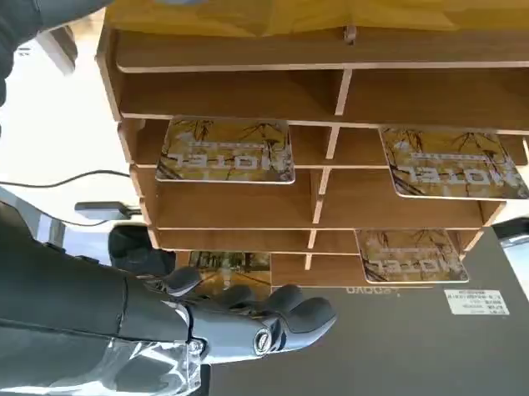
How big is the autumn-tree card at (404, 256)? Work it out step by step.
Real span ≈ 5.5 cm
Edges: (360, 256), (458, 256)
Span in pixels = 458 − 360 = 98 px
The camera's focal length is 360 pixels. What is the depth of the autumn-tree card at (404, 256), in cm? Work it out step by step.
Distance = focal length × real span ÷ span in pixels = 360 × 5.5 ÷ 98 = 20.2 cm
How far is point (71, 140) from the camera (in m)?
0.347
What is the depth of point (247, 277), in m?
0.227
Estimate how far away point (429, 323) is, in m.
0.391
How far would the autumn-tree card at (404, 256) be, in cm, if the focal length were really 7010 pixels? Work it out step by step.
Distance = focal length × real span ÷ span in pixels = 7010 × 5.5 ÷ 98 = 393.4 cm
